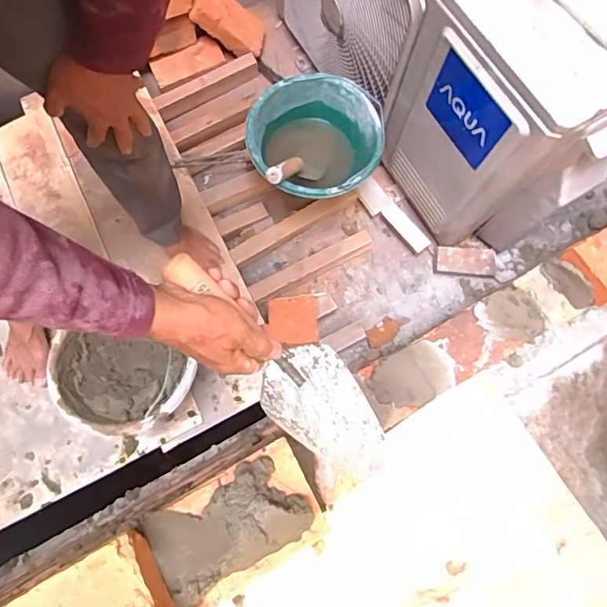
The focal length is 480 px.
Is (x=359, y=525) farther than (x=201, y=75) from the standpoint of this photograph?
No

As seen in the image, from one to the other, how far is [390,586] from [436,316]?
1.750ft

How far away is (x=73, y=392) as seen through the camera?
0.85 meters

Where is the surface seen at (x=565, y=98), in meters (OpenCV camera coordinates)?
(0.338, -0.268, 0.624)

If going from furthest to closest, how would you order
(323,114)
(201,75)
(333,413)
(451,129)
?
(201,75), (323,114), (451,129), (333,413)

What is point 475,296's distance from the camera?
1151mm

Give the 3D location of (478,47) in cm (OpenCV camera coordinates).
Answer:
(24.3, -35.9, 65.9)

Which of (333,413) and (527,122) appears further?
(527,122)

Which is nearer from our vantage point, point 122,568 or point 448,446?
point 122,568

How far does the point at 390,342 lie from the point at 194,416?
45.0cm

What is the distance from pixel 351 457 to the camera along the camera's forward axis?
505mm

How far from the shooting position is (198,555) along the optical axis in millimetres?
459

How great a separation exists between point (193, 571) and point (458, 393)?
643 millimetres

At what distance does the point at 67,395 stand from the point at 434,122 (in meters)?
0.81

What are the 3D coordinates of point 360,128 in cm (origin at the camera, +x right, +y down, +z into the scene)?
(11.9, -37.6, 100.6)

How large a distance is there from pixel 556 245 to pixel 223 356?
1003 mm

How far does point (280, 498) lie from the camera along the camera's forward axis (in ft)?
1.61

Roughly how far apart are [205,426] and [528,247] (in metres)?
0.84

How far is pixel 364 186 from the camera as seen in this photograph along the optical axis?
1.16m

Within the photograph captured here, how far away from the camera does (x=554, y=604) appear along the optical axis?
86.2 centimetres

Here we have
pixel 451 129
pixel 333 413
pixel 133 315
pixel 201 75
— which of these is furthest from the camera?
pixel 201 75

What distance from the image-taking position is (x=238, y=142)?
114.3 cm

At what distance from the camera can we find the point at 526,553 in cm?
87.3
